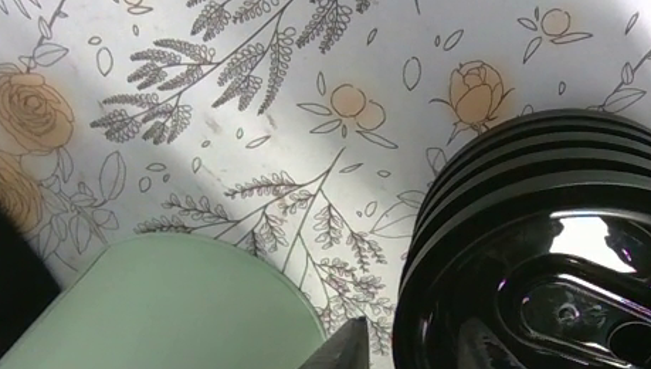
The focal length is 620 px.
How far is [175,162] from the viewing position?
21.4cm

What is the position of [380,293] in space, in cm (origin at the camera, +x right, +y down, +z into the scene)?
(2.1, 4.0, 22.3)

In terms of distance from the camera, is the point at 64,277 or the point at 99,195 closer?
the point at 99,195

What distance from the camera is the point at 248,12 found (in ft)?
0.605

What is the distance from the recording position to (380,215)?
0.208 metres

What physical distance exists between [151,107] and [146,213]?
0.041 metres

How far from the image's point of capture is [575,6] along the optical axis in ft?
0.537

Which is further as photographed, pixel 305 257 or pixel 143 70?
pixel 305 257

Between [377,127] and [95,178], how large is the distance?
100 millimetres

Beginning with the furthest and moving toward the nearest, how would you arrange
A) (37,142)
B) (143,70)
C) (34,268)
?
(34,268) > (37,142) > (143,70)

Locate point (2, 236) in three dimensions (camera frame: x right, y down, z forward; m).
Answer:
(-0.116, 0.020, 0.241)

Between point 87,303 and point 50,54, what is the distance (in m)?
0.076

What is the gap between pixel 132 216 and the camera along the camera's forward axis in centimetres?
22.9

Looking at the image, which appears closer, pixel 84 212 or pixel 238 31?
pixel 238 31

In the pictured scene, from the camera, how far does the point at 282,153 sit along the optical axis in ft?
0.670

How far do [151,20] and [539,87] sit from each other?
114 mm

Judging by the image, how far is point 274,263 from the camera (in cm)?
22.7

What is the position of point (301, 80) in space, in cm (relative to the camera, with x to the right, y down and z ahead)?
(-0.6, -3.1, 19.1)

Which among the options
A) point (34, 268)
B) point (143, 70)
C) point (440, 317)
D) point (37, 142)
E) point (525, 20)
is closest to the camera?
point (440, 317)

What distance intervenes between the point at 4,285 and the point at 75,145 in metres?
0.068

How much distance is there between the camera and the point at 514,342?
146 mm

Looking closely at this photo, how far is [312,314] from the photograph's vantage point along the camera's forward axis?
23.2 centimetres

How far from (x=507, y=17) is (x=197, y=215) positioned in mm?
122
